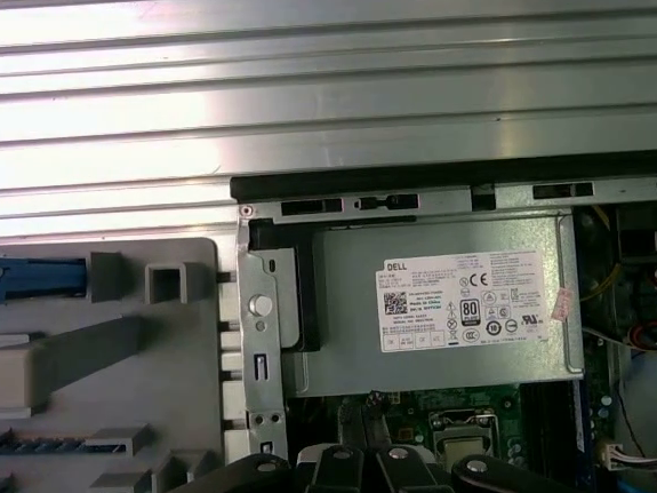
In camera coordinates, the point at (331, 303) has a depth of 207 millimeters.
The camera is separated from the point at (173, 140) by 372 millimeters.
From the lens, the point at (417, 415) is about 342 millimeters away.
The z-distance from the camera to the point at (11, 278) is 253 millimeters.
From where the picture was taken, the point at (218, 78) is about 372 millimeters away.
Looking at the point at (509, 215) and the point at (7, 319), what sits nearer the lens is the point at (509, 215).
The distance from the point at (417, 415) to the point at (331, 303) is 182 millimeters.
